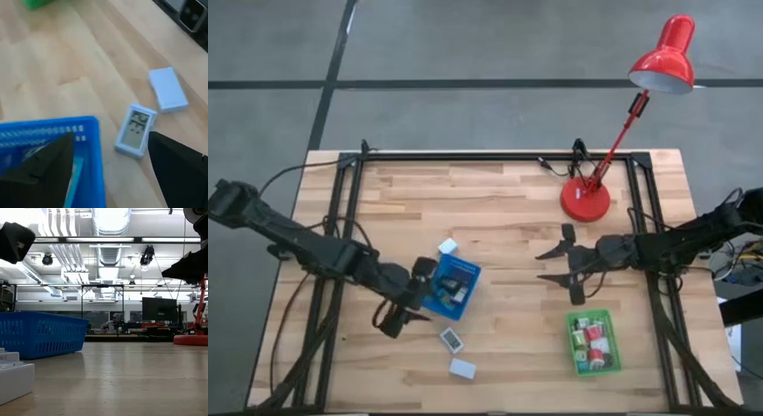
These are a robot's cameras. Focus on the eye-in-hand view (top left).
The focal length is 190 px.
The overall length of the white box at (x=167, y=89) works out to 0.06 m.
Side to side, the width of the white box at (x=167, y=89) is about 0.04 m.
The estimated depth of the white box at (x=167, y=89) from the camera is 0.25 m.
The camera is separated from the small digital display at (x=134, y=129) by 0.23 m.
